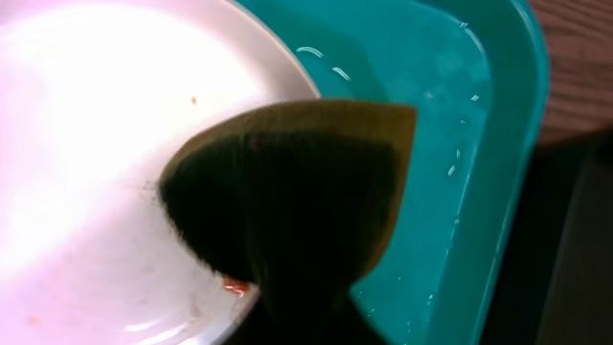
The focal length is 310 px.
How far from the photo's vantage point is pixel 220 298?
12.9cm

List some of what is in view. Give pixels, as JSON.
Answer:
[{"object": "sponge", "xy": [298, 182]}]

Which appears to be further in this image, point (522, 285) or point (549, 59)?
point (549, 59)

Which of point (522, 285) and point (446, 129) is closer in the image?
point (522, 285)

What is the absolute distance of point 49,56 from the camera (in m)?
0.122

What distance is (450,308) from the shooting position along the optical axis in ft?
0.447

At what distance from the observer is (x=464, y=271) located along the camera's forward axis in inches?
5.35

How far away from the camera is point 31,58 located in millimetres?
121

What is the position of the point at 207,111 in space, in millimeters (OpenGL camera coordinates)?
(-40, 25, -128)

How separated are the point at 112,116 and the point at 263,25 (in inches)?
2.84

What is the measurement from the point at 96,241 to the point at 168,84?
0.230ft

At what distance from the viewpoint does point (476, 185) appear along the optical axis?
0.139m

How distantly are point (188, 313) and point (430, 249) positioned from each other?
0.109 metres

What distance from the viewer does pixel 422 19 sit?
0.450 ft

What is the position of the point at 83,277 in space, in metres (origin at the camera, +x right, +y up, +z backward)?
(-0.089, -0.043, -0.125)

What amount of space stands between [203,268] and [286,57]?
0.094 metres

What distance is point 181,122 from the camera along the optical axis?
0.416 ft
